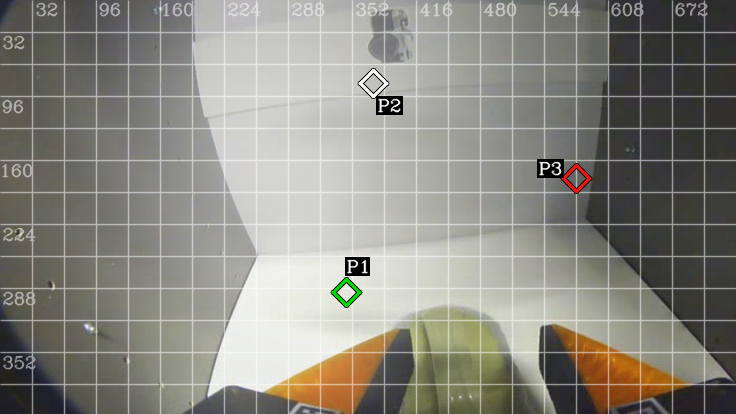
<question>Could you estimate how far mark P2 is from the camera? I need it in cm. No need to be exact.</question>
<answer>24</answer>
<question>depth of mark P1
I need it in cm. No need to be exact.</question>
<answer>28</answer>
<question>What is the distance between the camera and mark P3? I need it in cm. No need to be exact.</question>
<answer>28</answer>
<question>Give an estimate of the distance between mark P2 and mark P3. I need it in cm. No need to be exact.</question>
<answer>21</answer>
